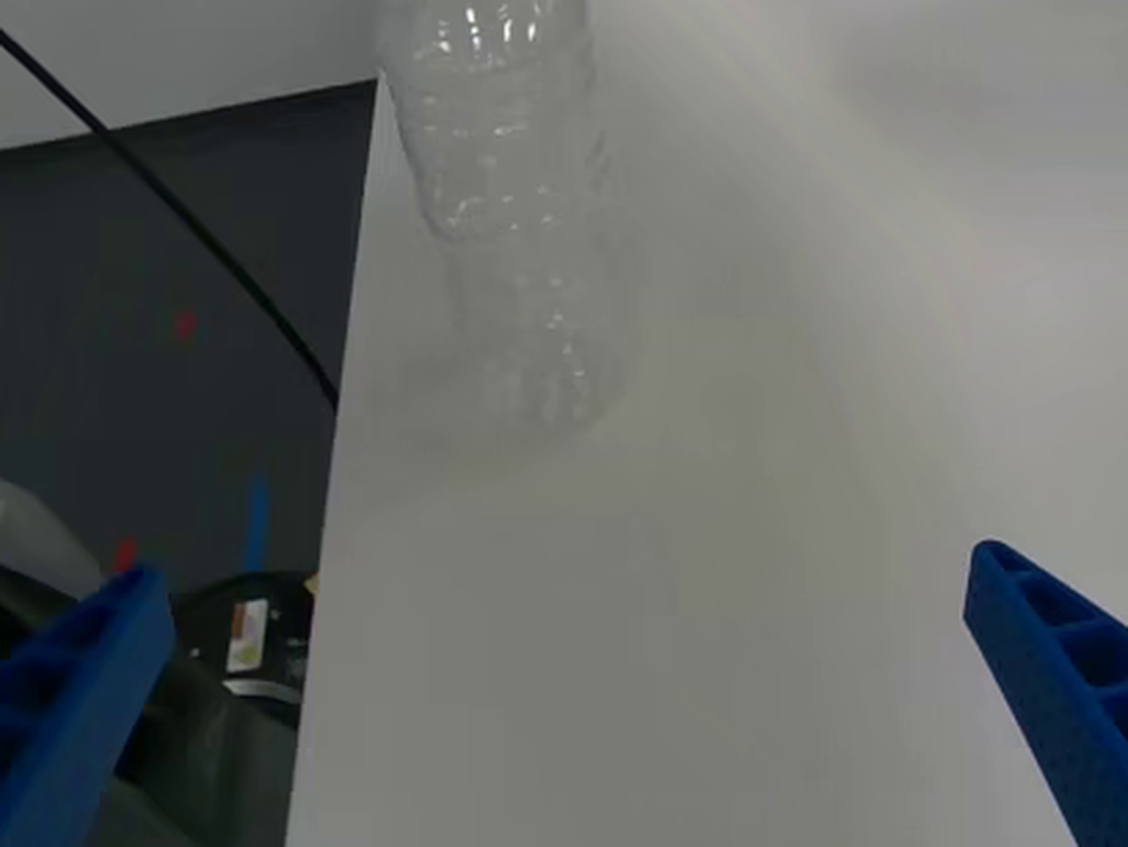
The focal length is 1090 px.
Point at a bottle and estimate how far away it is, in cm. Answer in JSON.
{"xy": [489, 70], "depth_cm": 30.3}
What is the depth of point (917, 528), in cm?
35.0
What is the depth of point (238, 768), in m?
0.657
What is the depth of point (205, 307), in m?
1.651
